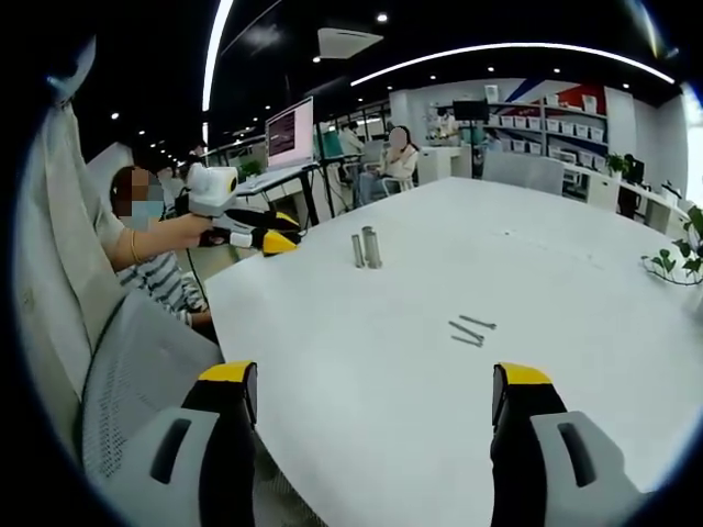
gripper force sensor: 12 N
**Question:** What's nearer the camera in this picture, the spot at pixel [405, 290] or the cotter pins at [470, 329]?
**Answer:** The cotter pins at [470, 329].

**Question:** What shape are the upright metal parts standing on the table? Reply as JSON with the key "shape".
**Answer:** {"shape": "cylinder"}

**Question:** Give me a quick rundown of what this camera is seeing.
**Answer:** A white tabletop fills most of the view, with a few thin metal pins and some upright metal cylinders on it, and the camera's own gripper jaws with yellow parts at the bottom edge. On the left, a person's arm holds another gripper device with black and yellow jaws. Behind that is an office or lab with people, a computer screen and shelves of white bins.

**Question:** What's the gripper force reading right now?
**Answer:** 12 N

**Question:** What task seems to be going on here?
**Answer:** Handling small metal parts with hand-held grippers

